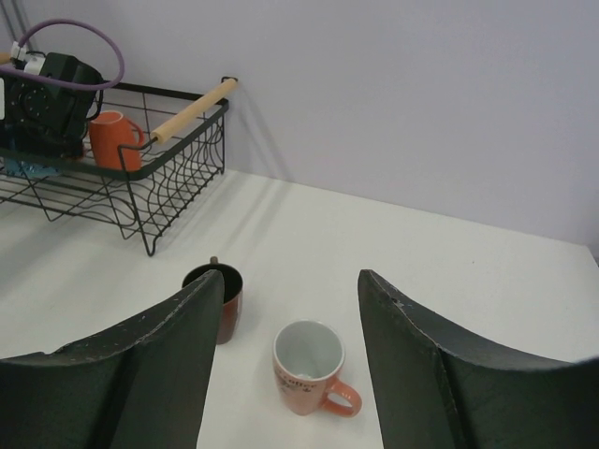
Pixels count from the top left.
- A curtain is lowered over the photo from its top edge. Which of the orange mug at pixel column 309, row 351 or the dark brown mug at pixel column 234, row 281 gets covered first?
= the dark brown mug
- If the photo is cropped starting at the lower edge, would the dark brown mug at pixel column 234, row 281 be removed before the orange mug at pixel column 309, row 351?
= no
